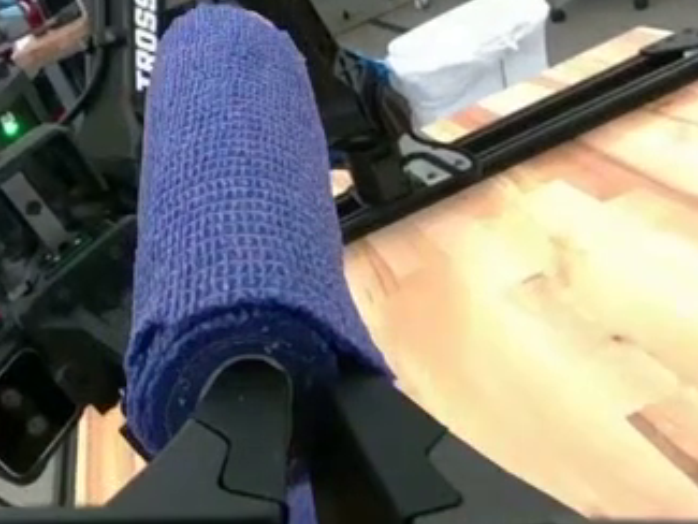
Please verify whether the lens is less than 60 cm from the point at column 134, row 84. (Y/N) Y
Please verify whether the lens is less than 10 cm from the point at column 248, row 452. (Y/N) Y
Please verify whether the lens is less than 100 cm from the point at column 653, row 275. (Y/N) Y
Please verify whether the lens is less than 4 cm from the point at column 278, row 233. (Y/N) N
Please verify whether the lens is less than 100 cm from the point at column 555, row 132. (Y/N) Y
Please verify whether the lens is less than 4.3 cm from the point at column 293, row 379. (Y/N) N
